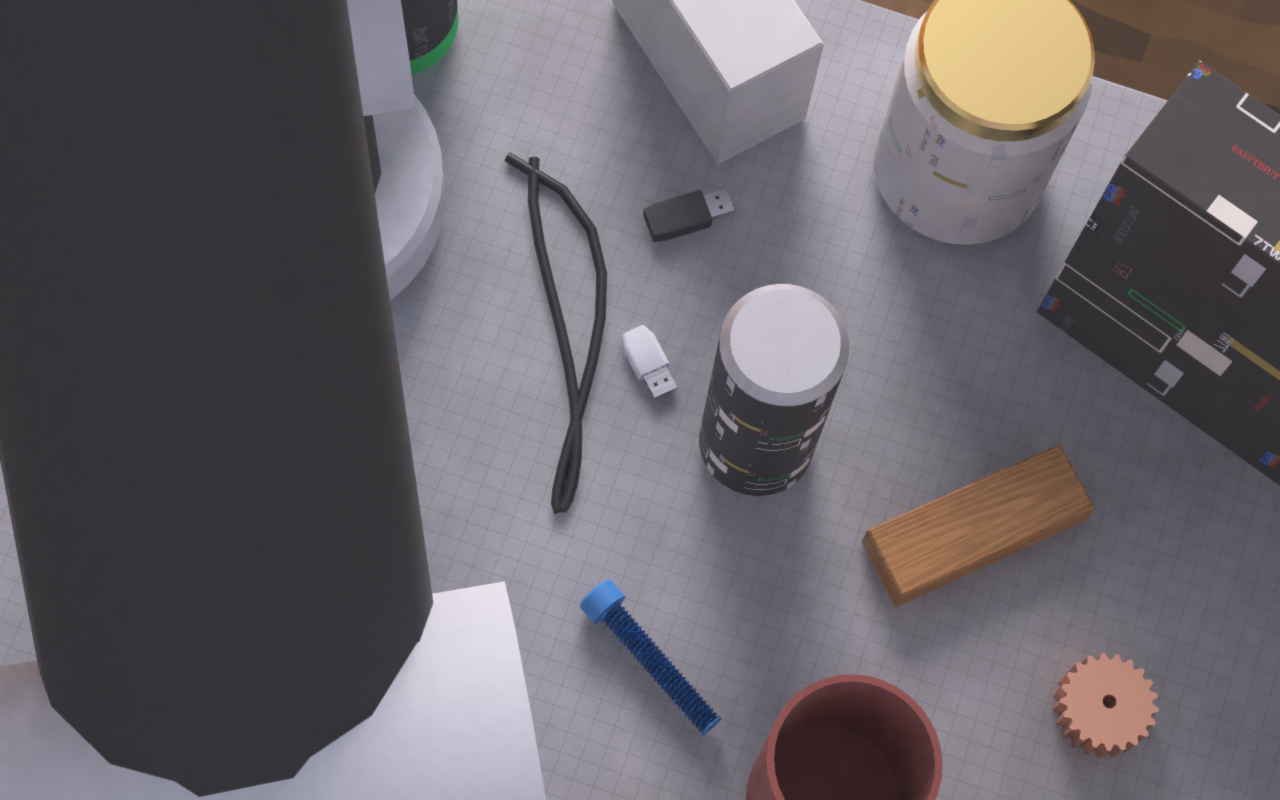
Seen from the camera, of the spot at 78,638 and the USB stick near 686,214 the further one is the USB stick near 686,214.
Seen from the camera, of the plug near 648,361 and the spot at 394,757 the further one is the plug near 648,361.
Seen from the camera, of the spot at 238,719 and the jar near 982,114 the further one is the jar near 982,114.
The camera is separated from the gear near 1118,699 by 98.8 cm.
The spot at 907,566 lies at roughly 100.1 cm from the camera.
